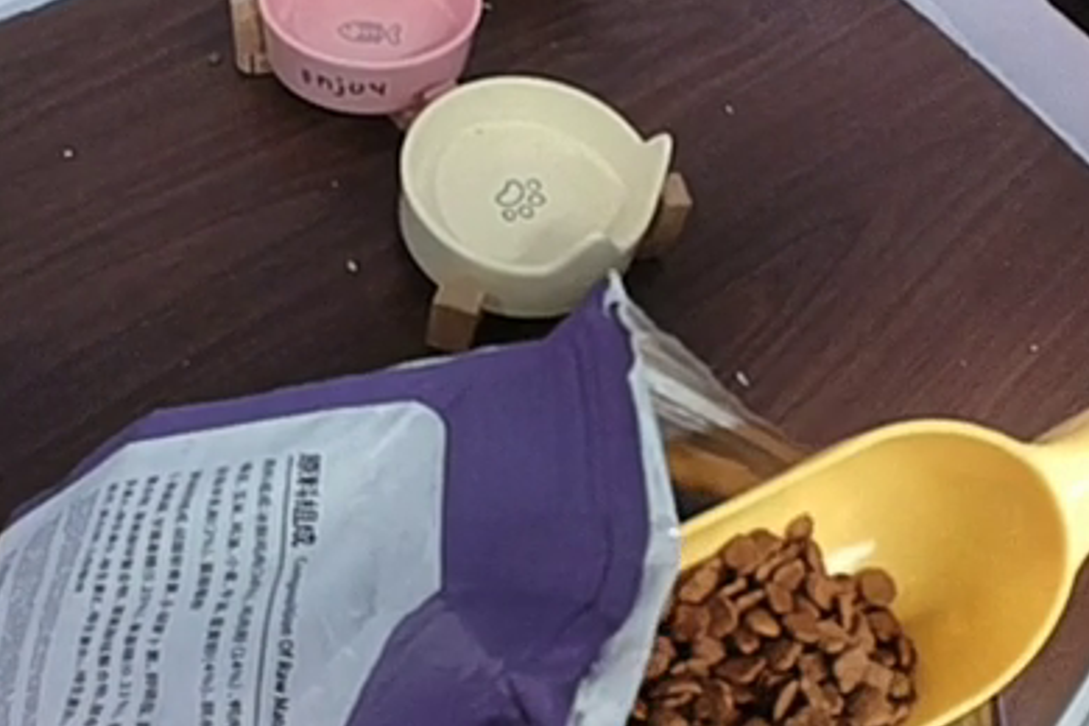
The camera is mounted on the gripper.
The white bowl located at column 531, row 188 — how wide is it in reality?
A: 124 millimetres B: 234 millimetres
A

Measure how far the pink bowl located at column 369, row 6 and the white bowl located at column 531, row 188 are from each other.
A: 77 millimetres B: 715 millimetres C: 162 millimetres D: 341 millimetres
C

